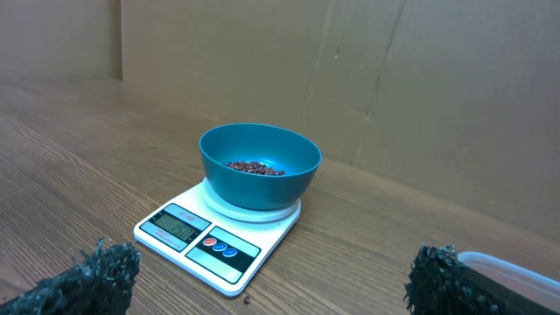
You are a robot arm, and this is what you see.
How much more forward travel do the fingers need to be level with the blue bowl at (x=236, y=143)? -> About 351 millimetres.
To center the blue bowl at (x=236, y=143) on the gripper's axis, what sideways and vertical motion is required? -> Left: 68 millimetres / down: 99 millimetres.
